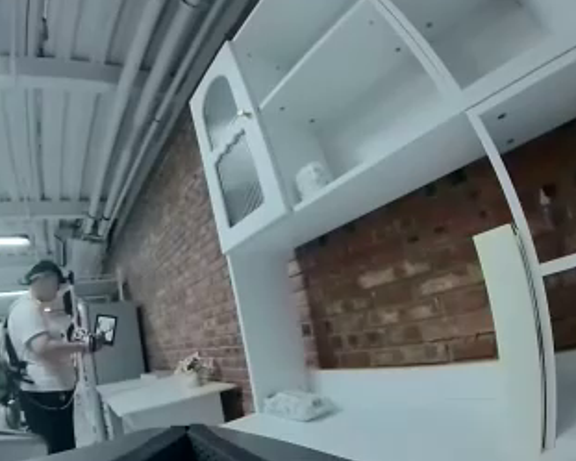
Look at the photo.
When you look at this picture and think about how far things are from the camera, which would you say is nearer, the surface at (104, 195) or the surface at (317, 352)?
the surface at (317, 352)
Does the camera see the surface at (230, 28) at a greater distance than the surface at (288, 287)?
yes
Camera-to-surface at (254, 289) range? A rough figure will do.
87 centimeters
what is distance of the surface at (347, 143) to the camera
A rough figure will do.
87 centimeters
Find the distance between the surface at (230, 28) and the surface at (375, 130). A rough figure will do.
118 centimeters
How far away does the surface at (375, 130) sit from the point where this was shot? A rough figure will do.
81 centimeters
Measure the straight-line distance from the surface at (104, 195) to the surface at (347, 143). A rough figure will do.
253 centimeters
